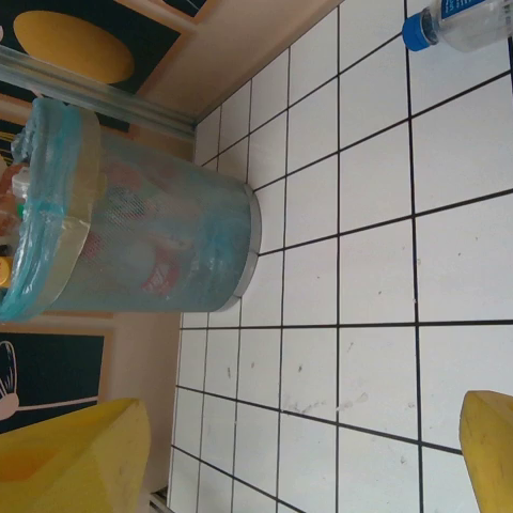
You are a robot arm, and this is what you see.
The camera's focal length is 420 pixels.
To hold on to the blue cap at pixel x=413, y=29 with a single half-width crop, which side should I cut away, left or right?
left
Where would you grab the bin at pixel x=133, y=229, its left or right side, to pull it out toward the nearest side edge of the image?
left
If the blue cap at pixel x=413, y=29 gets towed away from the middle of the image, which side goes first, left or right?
right
